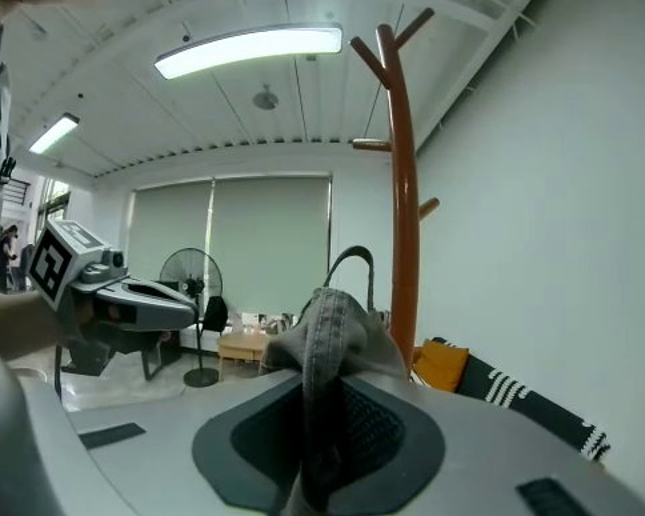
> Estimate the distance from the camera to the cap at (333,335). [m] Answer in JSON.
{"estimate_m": 0.10}
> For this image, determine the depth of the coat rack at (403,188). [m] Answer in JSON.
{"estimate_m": 0.23}
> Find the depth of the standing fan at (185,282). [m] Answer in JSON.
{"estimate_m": 1.91}
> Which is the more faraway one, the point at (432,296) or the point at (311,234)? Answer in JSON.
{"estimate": "point at (311,234)"}
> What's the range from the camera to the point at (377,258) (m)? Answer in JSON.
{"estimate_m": 2.43}
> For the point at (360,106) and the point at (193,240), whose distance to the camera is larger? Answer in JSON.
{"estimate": "point at (193,240)"}
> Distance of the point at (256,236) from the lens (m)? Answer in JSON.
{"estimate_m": 2.72}
